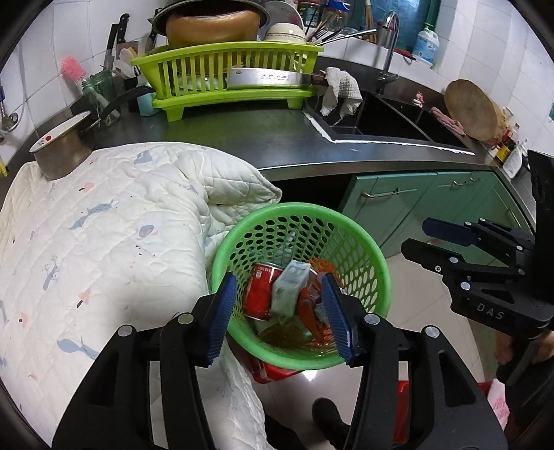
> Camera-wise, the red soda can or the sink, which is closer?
the red soda can
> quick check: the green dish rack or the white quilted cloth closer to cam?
the white quilted cloth
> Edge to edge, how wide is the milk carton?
2.0 inches
